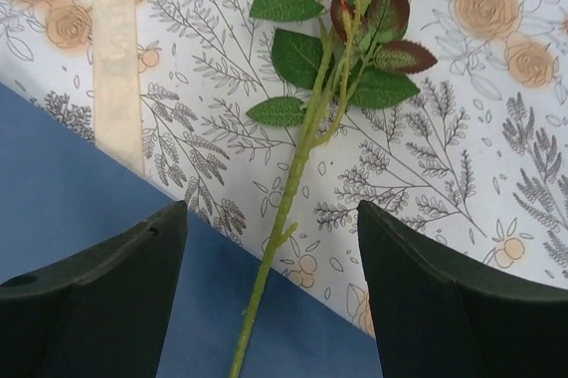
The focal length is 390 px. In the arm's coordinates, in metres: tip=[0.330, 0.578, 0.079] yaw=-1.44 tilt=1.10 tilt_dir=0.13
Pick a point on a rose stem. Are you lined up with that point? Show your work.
Rose stem: pixel (292, 176)
Going straight down, the gripper lands at: (272, 219)
Offset right in the picture ≈ 0.011 m
Offset up in the picture ≈ 0.022 m
Picture right, in the arm's axes = (cos(yaw), sin(yaw)) = (cos(-1.44), sin(-1.44)) = (0.130, -0.991)
Picture up, in the arm's axes = (-sin(yaw), cos(yaw)) = (0.991, 0.130)
Move = offset right * picture right + offset up * picture up = 0.011 * (0.130, -0.991) + 0.022 * (0.991, 0.130) = (0.023, -0.008) m
New position = tip + move = (0.330, 0.578) + (0.023, -0.008) = (0.353, 0.570) m
Distance to move = sqrt(0.023^2 + (-0.008)^2) = 0.024 m
Lined up (within 0.02 m)? 0.024 >= 0.02, so no
